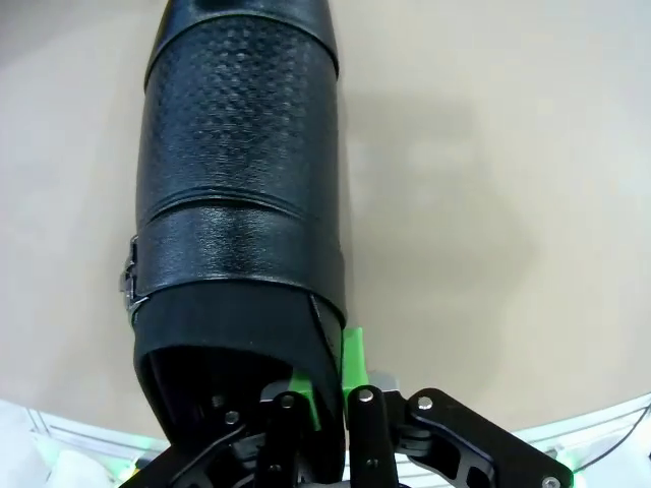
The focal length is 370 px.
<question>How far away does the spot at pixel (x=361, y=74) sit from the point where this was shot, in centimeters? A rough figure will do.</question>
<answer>Somewhere near 16cm.</answer>
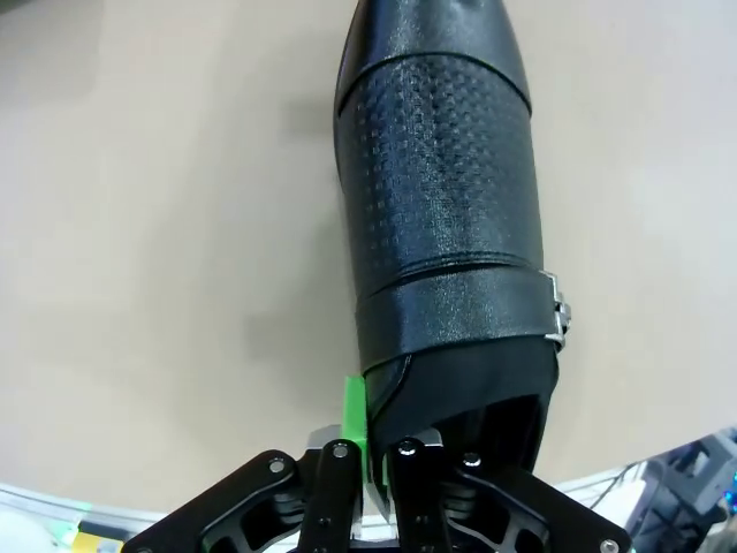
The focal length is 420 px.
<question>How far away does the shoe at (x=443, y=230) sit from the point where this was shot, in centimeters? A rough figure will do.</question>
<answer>Somewhere near 11cm.</answer>
